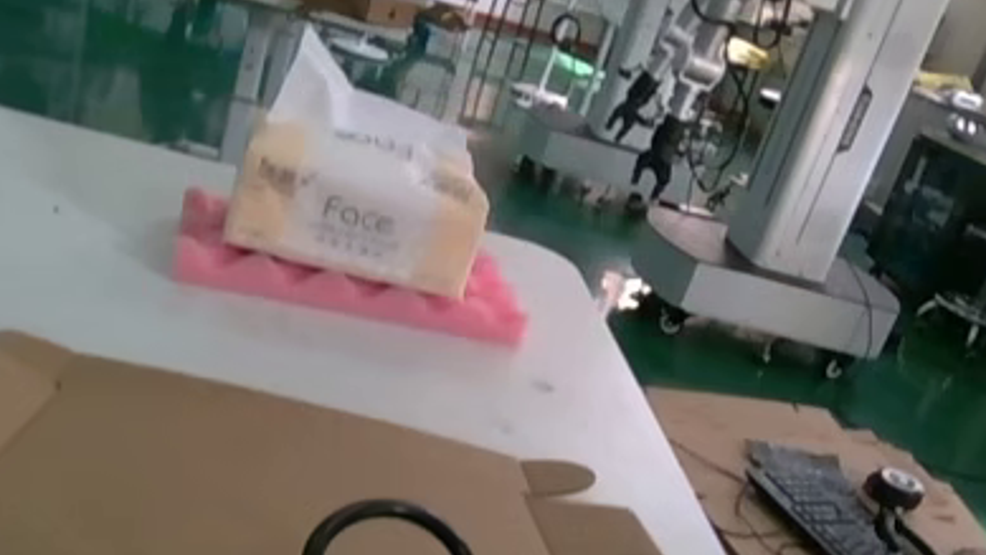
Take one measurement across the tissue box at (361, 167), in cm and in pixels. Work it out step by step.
Physical size ~ 15.3 cm
Endpoints: (254, 132), (488, 210)
Apparent size = sqrt((488 - 254)**2 + (210 - 132)**2) = 247 px
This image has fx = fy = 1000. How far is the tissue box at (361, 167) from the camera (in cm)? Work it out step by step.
Depth = focal length * physical size / apparent size = 1000 * 15.3 / 247 = 61.9 cm
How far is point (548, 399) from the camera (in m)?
0.61
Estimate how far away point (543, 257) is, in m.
0.88
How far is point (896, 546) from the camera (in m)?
1.41
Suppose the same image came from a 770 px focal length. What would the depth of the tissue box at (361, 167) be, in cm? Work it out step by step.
Depth = focal length * physical size / apparent size = 770 * 15.3 / 247 = 47.7 cm
